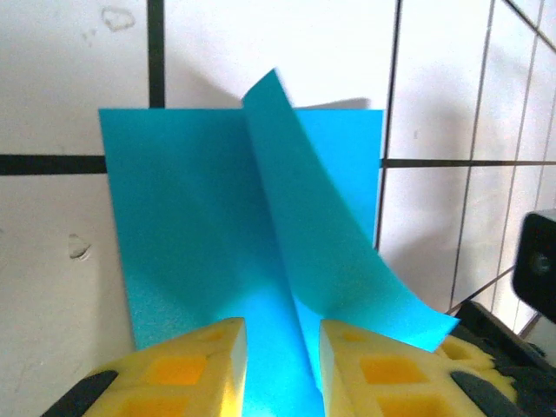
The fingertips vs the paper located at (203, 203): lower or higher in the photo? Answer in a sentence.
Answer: The fingertips are lower in the photo.
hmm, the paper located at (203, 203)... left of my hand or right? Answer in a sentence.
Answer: Measured against the claw, the paper located at (203, 203) lies left.
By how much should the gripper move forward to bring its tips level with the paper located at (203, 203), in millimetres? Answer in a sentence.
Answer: Along where the gripper points, the separation between its tips and the paper located at (203, 203) is 13 millimetres.
